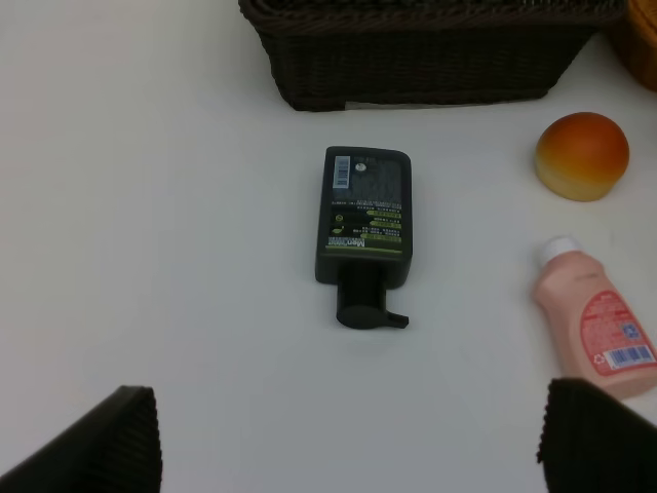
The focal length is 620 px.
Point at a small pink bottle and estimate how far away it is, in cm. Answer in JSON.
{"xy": [606, 348], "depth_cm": 37.4}
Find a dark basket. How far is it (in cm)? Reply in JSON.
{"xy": [339, 51], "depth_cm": 46.9}
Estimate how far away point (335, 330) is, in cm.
41.0
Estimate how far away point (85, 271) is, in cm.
42.3
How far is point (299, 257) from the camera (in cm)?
44.1
